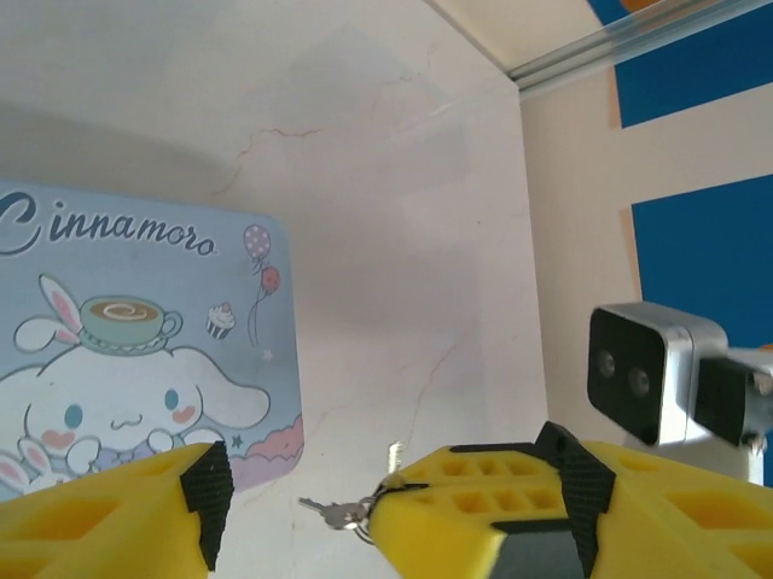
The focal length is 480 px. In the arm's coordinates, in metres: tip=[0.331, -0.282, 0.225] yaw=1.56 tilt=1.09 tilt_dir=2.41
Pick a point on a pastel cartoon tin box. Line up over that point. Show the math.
Pastel cartoon tin box: at (133, 314)
Spot straight below the gripper: (117, 439)
Gap right in the picture ≈ -0.001 m
Gap up in the picture ≈ 0.047 m
Picture right, in the arm's axes = (cos(yaw), sin(yaw)) = (cos(1.56), sin(1.56)) = (0.011, 1.000)
Picture up, in the arm's axes = (-sin(yaw), cos(yaw)) = (-1.000, 0.011)
Move = gap right · picture right + gap up · picture up = -0.001 · (0.011, 1.000) + 0.047 · (-1.000, 0.011) = (-0.047, 0.000) m
Target = tip + move = (0.331, -0.282) + (-0.047, 0.000) = (0.284, -0.282) m
Distance to move = √((-0.047)² + 0.000²) = 0.047 m
Already lined up (within 0.02 m)? 0.047 ≥ 0.02, so no
